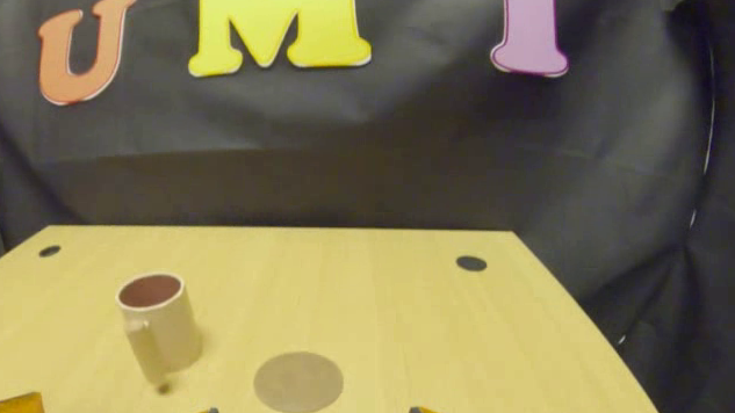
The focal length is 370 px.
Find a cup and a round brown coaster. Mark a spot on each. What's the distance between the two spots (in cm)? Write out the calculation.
Cup: at (159, 320), depth ≈ 32.6 cm
Round brown coaster: at (298, 381), depth ≈ 35.3 cm
Gap in the image plane ≈ 15.0 cm
Depth gap = 35.3 − 32.6 = 2.7 cm
Straight-line distance = √(gap in the image plane² + depth gap²) = √(15.0² + 2.7²) = 15.2 cm
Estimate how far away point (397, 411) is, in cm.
31.5
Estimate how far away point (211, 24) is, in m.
0.60
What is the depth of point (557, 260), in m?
0.68
